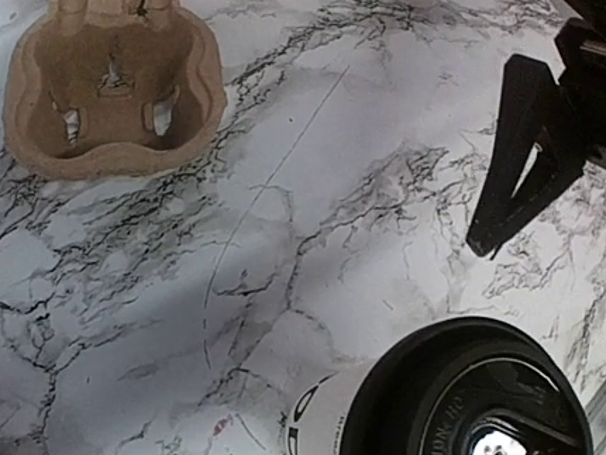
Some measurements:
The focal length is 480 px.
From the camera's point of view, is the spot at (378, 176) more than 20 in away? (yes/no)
No
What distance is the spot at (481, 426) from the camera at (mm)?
Approximately 119 mm
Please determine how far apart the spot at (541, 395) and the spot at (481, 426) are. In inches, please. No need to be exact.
Approximately 1 in
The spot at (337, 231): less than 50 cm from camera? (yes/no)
Yes
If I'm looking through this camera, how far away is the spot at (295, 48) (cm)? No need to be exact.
Approximately 30 cm
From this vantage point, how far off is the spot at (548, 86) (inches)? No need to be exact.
Approximately 6 in
